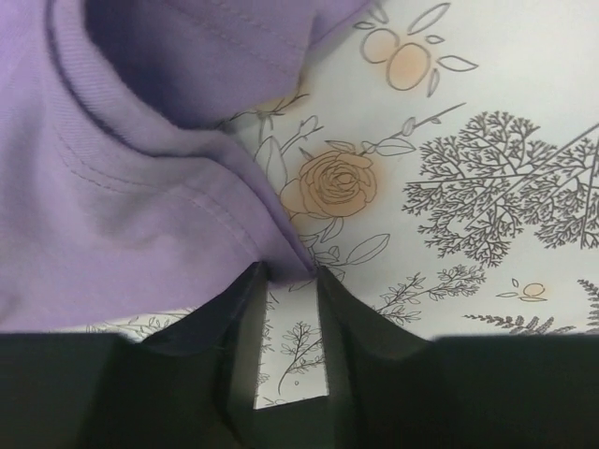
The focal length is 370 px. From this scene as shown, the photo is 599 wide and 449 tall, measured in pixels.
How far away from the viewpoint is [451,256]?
0.456 ft

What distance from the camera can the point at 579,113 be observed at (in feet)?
0.342

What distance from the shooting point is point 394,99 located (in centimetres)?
10.8

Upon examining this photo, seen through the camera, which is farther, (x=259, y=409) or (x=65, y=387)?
(x=259, y=409)

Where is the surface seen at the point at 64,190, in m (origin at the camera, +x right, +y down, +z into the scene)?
(-0.073, -0.012, 0.117)

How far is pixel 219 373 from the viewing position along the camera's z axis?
0.064m

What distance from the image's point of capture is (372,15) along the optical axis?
0.096 metres

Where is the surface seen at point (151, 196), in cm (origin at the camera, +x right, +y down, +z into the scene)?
(-4.4, -1.0, 11.5)

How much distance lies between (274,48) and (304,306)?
0.110 m

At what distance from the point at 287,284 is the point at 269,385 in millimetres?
81

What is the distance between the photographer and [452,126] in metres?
0.111

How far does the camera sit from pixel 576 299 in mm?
144

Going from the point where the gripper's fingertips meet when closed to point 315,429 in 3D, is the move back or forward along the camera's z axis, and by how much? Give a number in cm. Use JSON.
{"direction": "forward", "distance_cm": 7.8}

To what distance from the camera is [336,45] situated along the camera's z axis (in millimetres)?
102

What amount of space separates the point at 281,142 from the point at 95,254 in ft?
0.304

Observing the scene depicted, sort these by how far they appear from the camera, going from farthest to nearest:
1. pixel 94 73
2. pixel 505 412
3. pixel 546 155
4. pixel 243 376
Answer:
pixel 546 155 > pixel 243 376 > pixel 94 73 > pixel 505 412

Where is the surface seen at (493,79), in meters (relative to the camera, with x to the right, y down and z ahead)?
(0.057, -0.042, 0.102)

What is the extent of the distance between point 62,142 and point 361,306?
0.083 metres

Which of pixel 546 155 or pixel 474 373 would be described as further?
pixel 546 155

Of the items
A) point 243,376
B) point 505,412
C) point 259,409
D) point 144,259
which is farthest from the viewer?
point 259,409

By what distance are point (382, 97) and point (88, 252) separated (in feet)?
0.420

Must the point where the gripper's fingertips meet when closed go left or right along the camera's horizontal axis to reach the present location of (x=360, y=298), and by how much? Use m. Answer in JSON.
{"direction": "right", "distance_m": 0.031}

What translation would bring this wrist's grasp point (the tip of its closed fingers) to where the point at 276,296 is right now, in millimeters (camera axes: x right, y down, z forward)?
(-6, 13, 13)

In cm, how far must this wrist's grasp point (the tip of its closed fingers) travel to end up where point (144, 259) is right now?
5.9

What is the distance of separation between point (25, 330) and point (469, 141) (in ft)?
0.759

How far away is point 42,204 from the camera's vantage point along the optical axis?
134 millimetres

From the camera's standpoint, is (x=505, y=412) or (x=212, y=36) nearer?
(x=505, y=412)
